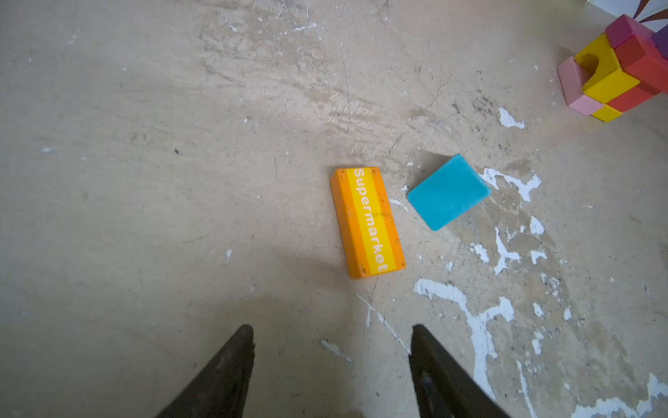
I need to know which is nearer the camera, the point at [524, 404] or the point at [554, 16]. point at [524, 404]
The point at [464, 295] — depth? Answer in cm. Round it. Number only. 15
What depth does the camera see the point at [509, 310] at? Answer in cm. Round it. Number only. 15
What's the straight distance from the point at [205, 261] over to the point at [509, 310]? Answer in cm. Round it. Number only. 18
